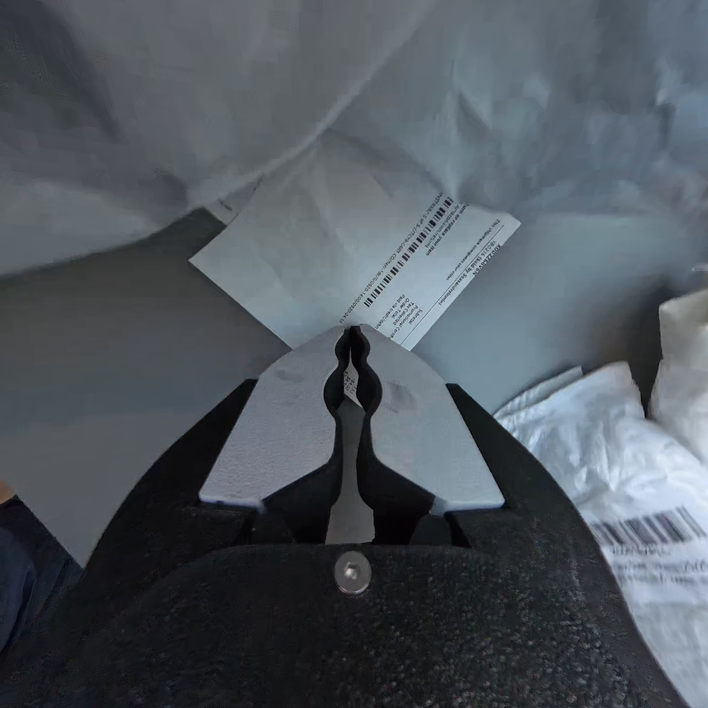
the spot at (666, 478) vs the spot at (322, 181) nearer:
The spot at (666, 478).
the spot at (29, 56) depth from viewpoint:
51 mm.
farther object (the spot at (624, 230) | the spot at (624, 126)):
The spot at (624, 230).
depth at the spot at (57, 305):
159 mm.
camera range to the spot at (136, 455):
163 mm.
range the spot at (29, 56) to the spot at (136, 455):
162 mm.
